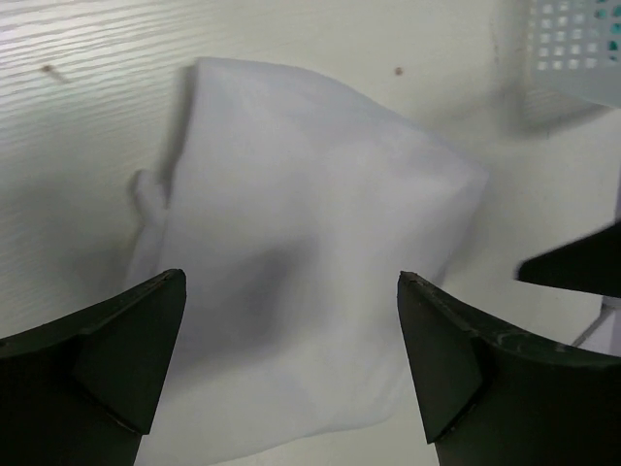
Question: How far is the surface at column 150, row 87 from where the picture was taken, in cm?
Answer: It's about 18.4cm away.

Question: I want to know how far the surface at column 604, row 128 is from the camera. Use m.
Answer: Maybe 0.453m.

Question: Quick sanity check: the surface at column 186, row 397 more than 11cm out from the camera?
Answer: Yep

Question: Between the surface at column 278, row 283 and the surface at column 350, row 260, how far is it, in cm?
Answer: They're about 6.1cm apart.

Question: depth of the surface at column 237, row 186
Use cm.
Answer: Estimated at 22.2cm.

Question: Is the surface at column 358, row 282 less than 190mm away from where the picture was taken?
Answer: Nope

